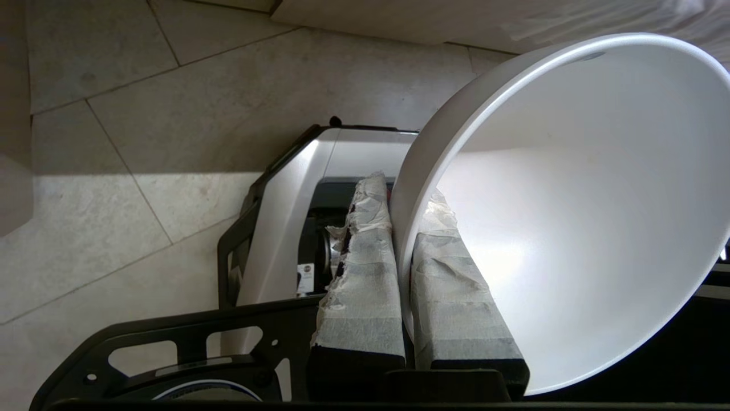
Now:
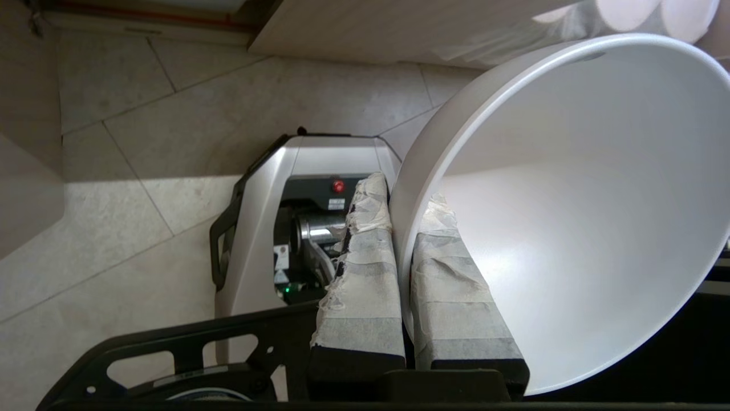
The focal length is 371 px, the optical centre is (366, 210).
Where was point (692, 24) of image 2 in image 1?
out of view
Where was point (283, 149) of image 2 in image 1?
[314, 144]
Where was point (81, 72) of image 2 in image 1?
[59, 35]
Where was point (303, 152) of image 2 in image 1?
[339, 149]
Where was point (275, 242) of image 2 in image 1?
[299, 259]
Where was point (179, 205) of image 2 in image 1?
[180, 206]
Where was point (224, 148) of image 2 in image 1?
[237, 139]
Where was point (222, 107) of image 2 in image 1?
[236, 88]
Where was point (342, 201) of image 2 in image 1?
hidden
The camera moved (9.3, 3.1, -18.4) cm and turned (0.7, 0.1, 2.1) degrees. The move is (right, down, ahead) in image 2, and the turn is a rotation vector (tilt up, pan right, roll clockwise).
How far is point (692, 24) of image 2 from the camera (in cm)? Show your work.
In image 1: out of view, so can't triangulate
Depth ~ 103.3 cm
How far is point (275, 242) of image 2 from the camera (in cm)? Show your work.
In image 1: (299, 259)
Lens distortion: small
With the camera's turn undone = (299, 259) rotated by (-0.7, -0.1, -2.1) degrees = (300, 266)
Parallax in x = 300 - 275 = 25 px
Pixels from centre = 300 - 366 = -66 px
Depth = (focal length * move right - pixels from centre * move ahead) / parallax = (371 * 9.3 - (-66) * (-18.4)) / 25 = (3450.3 - 1214.4) / 25 = 2235.9 / 25 = 89.4 cm
